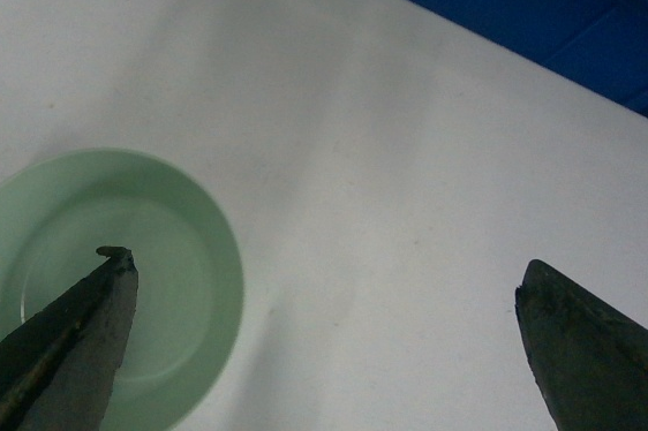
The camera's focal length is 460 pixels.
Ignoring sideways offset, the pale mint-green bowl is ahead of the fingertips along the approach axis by 82 mm.
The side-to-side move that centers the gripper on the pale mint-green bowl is 125 mm to the left.
